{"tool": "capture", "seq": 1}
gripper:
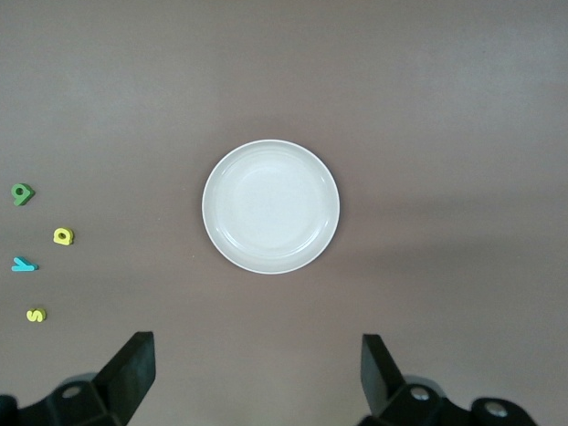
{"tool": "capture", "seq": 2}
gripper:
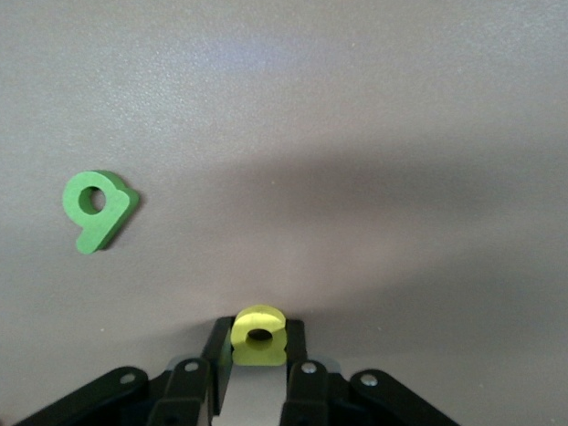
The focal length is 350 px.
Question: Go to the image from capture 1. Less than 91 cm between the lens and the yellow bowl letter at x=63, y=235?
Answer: yes

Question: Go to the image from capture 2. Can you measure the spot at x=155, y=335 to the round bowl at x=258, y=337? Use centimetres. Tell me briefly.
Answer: Estimated: 4.7 cm.

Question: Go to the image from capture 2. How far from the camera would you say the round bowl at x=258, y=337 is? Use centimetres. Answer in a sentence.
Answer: That's 15.6 cm.

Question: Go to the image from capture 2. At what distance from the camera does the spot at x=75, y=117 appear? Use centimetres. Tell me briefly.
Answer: 14.2 cm from the camera.

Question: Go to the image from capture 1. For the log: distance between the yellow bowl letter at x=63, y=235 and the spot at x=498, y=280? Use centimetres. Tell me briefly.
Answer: 68.4 cm or so.

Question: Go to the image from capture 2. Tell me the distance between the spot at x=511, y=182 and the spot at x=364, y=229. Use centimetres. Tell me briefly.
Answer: Around 6.1 cm.

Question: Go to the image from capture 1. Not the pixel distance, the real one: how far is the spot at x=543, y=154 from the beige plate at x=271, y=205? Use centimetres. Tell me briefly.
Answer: ~41.1 cm

